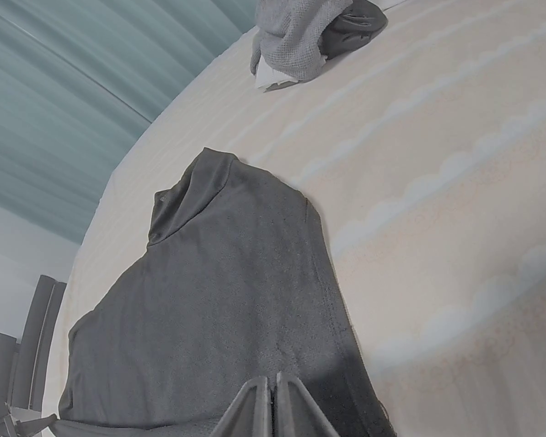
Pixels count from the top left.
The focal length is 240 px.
> How far apart, point to point, are the surface at column 265, row 292 and the surface at column 434, row 194?
[A] 6 cm [B] 13 cm
[B] 13 cm
> Is the surface at column 450, row 117 further away from the camera than the surface at column 432, row 397?
[A] Yes [B] No
[A] Yes
> What's the z-distance of the surface at column 73, row 164 from the camera?
[A] 149 cm [B] 84 cm
[A] 149 cm
> checking depth order, the surface at column 265, row 292 or the surface at column 318, row 320 nearer the camera?
[A] the surface at column 265, row 292 [B] the surface at column 318, row 320
[B] the surface at column 318, row 320
